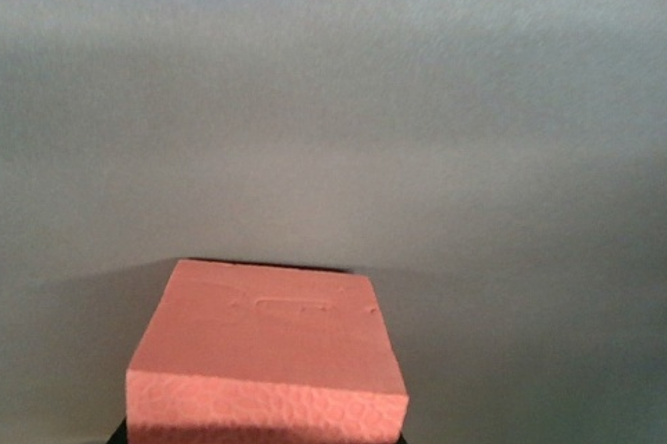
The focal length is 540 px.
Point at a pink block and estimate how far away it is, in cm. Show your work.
Location: (267, 396)
Edge pixels: (128, 408), (406, 408)
Size in pixels = 406 - 128 = 278 px
True size: about 5.9 cm
Depth = focal length * true size / size in pixels = 540 * 5.9 / 278 = 11.5 cm
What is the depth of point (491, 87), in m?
0.155
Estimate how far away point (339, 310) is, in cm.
14.4
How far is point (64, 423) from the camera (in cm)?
18.5
